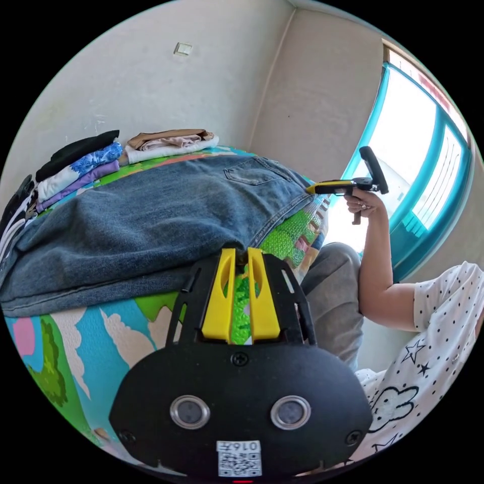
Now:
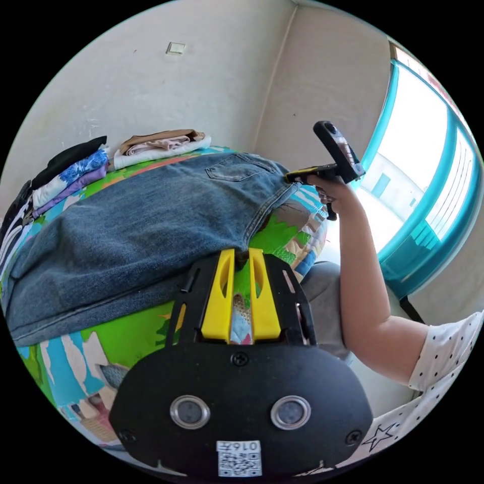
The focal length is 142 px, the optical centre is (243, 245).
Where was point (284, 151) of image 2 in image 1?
[282, 151]
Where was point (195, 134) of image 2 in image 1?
[206, 134]
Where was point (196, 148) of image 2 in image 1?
[205, 147]
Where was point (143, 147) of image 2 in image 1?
[157, 144]
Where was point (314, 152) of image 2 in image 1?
[307, 152]
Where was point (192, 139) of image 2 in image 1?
[202, 138]
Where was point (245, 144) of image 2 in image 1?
[241, 143]
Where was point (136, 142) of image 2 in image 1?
[149, 138]
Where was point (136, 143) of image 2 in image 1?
[150, 139]
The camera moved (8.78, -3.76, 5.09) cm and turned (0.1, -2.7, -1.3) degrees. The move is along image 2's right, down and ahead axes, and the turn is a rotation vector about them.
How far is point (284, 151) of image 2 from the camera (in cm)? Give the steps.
In image 1: (282, 151)
Lens distortion: too large to triangulate
Depth by eye ≈ 134.5 cm
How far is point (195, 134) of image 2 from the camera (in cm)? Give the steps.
In image 1: (206, 134)
Lens distortion: too large to triangulate
Depth by eye ≈ 59.2 cm
